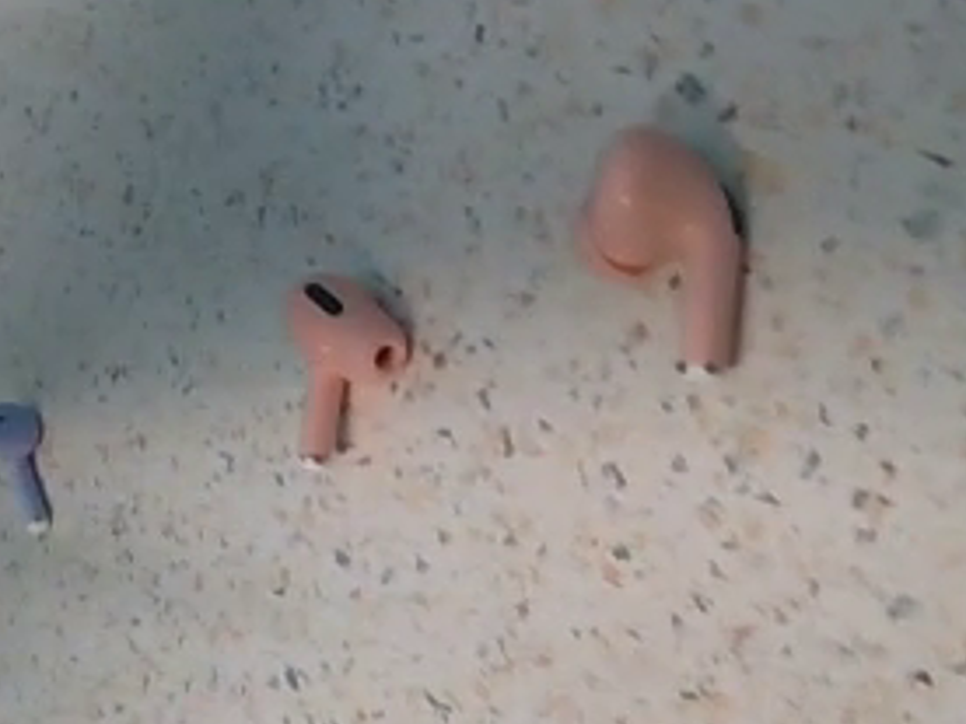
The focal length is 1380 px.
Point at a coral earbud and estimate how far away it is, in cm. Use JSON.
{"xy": [351, 341], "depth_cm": 22.0}
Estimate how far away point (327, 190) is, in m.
0.241
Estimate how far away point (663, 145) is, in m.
0.169
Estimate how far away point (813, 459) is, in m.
0.164
